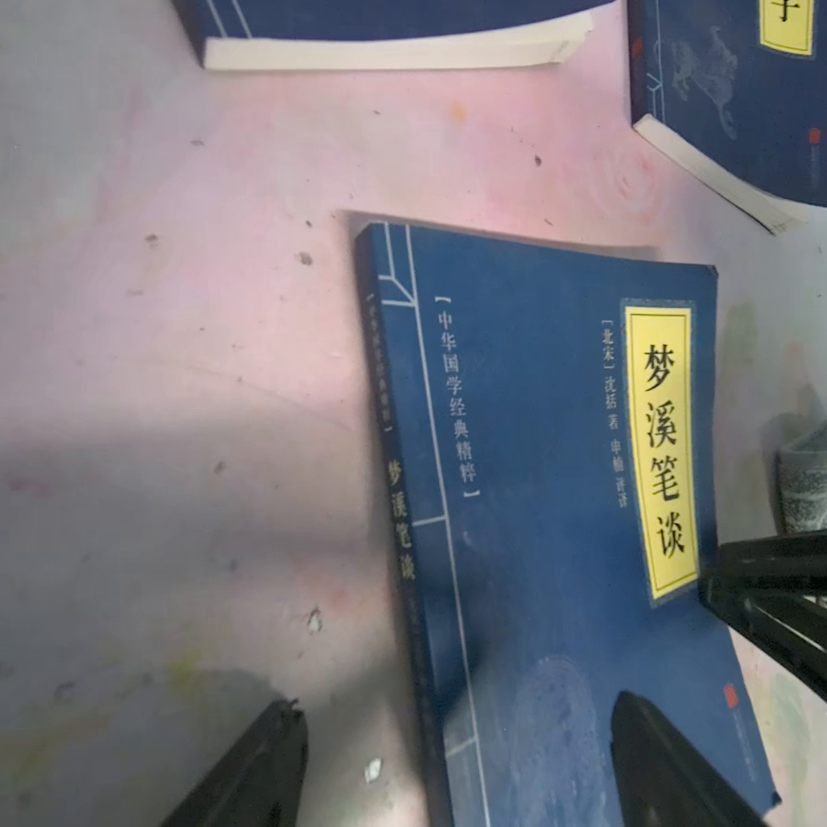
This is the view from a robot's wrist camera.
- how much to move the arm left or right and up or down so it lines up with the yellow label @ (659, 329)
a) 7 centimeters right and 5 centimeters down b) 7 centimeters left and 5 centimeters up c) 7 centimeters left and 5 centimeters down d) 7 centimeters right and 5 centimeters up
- d)
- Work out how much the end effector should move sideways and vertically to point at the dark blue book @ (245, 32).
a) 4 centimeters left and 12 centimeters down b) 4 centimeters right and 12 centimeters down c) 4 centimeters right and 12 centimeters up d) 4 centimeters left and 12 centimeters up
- d)
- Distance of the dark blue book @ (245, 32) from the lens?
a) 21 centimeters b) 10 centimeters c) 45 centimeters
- b)
